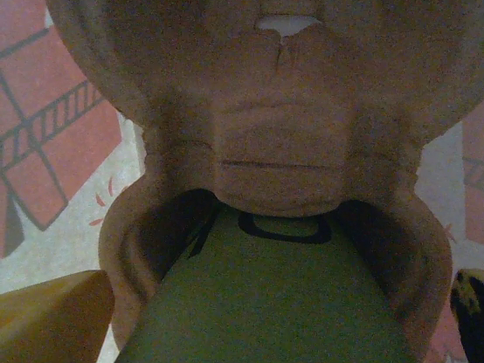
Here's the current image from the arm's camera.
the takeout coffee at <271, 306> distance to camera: 6.3 cm
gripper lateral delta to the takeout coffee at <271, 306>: 0.2 cm to the left
